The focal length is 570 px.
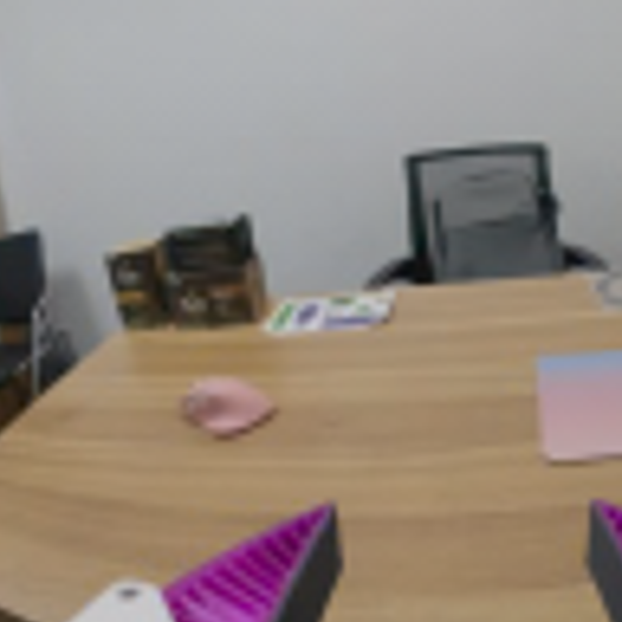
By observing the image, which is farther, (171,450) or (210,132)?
(210,132)

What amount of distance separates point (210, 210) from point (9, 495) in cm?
188.1

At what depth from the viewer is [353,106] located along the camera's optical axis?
2.024 metres

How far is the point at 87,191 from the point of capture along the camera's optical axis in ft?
8.245

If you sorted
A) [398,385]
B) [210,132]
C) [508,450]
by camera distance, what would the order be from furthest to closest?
1. [210,132]
2. [398,385]
3. [508,450]

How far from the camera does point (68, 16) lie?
7.394 ft

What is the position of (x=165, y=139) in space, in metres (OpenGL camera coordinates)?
(-0.650, 0.710, -2.297)

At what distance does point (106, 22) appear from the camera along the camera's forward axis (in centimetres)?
220.1

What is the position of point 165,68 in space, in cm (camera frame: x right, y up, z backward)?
(-66.2, 99.3, -218.8)

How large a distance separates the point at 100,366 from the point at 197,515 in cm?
48.0

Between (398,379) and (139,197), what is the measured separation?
2.052 meters

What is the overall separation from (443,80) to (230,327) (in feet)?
4.606

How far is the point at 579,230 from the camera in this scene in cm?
192.4

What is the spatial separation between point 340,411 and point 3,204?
282.8cm

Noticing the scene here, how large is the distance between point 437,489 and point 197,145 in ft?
6.768

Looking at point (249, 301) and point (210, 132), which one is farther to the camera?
point (210, 132)

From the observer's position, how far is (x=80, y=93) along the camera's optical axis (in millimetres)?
2359

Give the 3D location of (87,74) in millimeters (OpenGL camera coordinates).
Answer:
(-1094, 1047, -2315)

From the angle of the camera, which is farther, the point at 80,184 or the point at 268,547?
the point at 80,184

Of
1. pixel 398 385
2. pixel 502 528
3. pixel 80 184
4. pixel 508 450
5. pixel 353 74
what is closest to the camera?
pixel 502 528

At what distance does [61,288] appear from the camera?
9.056 feet

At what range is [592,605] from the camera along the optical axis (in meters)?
0.304

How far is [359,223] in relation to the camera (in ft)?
7.136
